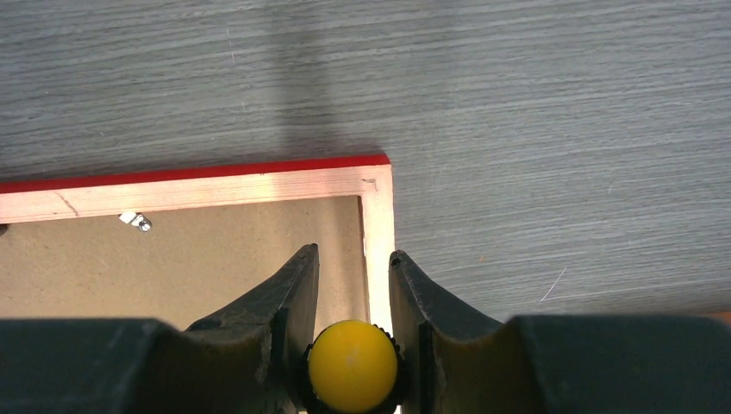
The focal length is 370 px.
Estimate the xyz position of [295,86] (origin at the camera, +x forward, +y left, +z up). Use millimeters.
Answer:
(184, 32, 62)

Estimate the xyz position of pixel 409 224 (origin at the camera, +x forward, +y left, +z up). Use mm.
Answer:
(216, -28, -7)

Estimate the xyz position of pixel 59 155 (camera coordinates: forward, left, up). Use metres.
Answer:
(0.190, 0.155, 0.029)

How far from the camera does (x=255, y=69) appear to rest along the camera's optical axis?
0.589 ft

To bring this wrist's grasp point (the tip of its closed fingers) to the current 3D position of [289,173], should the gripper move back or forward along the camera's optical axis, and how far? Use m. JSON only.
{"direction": "forward", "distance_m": 0.032}

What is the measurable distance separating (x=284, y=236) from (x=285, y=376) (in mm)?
121

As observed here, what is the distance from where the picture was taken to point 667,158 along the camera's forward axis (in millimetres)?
210

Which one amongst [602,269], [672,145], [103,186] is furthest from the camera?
[602,269]

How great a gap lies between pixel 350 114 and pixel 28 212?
0.541 feet

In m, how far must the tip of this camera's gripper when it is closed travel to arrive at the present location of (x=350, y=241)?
0.061

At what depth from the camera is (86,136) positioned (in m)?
0.187

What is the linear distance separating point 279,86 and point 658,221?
0.235m

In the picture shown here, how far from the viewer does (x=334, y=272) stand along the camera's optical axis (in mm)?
217

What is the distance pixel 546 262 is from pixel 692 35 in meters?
0.138

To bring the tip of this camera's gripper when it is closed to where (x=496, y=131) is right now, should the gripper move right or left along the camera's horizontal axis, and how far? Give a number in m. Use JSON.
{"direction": "right", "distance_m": 0.075}

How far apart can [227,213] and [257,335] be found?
0.144 m

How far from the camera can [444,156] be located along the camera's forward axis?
20.2 centimetres

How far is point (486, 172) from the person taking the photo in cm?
20.7

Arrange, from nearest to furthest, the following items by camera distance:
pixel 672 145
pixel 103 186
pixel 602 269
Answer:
pixel 103 186, pixel 672 145, pixel 602 269

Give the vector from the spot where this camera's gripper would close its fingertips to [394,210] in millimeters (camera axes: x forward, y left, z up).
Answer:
(63, -22, 19)

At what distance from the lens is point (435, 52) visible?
0.594ft

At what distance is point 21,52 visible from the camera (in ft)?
0.560

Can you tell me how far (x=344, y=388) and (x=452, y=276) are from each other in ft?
0.517

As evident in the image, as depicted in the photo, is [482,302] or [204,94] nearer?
[204,94]

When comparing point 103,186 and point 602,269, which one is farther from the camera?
point 602,269

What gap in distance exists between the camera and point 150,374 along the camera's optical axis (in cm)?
3.8

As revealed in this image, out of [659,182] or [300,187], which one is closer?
[300,187]
